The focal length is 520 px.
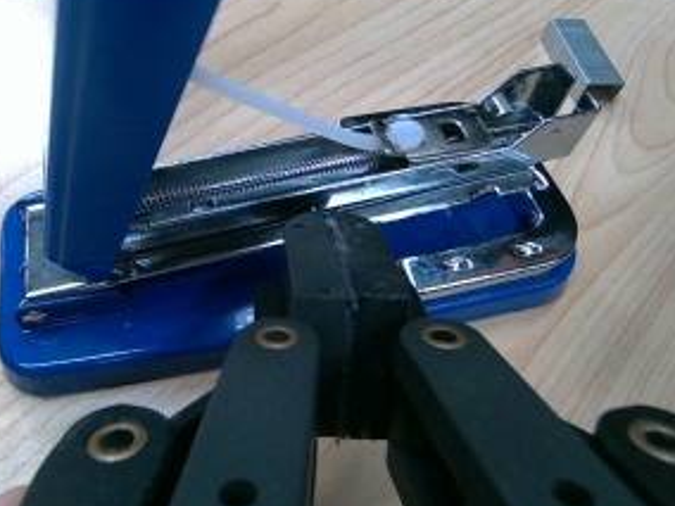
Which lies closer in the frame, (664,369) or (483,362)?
(483,362)

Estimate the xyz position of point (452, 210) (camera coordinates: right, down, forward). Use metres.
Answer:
(0.026, -0.010, 0.123)

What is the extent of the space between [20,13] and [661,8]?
0.246 metres

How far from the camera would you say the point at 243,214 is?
0.101 m

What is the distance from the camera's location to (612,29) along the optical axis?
0.207m

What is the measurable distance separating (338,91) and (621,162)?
3.45 inches

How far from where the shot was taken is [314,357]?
6.2 centimetres

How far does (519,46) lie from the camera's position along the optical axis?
0.635ft

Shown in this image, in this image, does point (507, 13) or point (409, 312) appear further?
point (507, 13)

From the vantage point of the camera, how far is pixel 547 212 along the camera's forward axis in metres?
0.126

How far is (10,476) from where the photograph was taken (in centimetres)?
9.0

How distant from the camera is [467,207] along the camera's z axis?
12.5cm

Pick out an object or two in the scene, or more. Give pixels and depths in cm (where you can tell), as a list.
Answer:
- open metal magazine (331, 172): 10.6 cm
- white pusher rod (272, 105)

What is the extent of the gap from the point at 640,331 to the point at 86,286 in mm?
126

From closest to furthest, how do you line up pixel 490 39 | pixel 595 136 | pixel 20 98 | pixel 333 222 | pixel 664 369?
pixel 333 222
pixel 664 369
pixel 20 98
pixel 595 136
pixel 490 39

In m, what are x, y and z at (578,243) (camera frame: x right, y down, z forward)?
(0.063, -0.003, 0.144)

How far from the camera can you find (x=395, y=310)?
0.075 m
